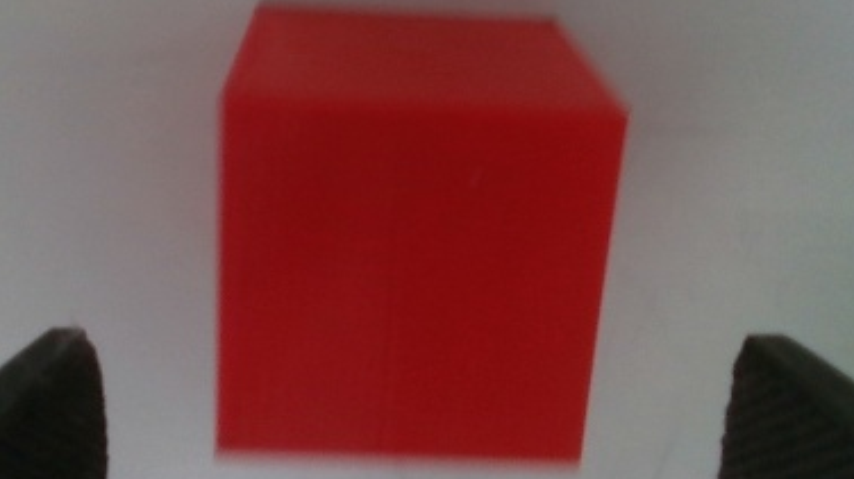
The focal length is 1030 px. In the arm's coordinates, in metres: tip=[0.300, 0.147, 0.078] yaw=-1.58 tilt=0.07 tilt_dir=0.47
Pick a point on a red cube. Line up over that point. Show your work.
Red cube: pixel (414, 259)
Spot straight below the gripper: (415, 329)
Error right in the image: about -0.001 m
Error up in the image: about 0.010 m
Image right, in the arm's axes = (cos(yaw), sin(yaw)) = (cos(-1.58), sin(-1.58)) = (-0.009, -1.000)
Image up, in the arm's axes = (-sin(yaw), cos(yaw)) = (1.000, -0.009)
Move = error right * image right + error up * image up = -0.001 * (-0.009, -1.000) + 0.010 * (1.000, -0.009) = (0.010, 0.001) m
New position = tip + move = (0.300, 0.147) + (0.010, 0.001) = (0.310, 0.148) m
Length of the move = sqrt(0.010^2 + 0.001^2) = 0.010 m
Lined up before the move (within 0.02 m)? 0.010 < 0.02, so yes
